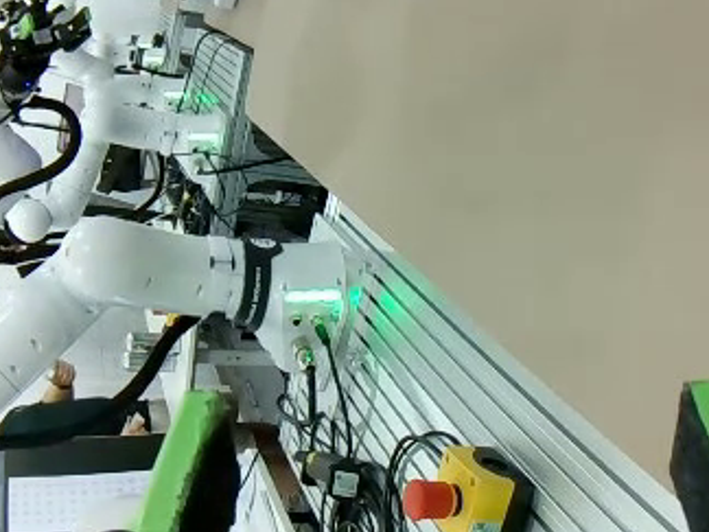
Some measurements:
Tell me whether point (x=257, y=314) is closer to the camera than point (x=537, y=31). (yes/no) No
Is distance camera to point (x=213, y=27) smaller than 2000 mm? (yes/no) No
Please give distance of point (x=257, y=314) from point (x=545, y=93). (Unit: mm) 708 mm
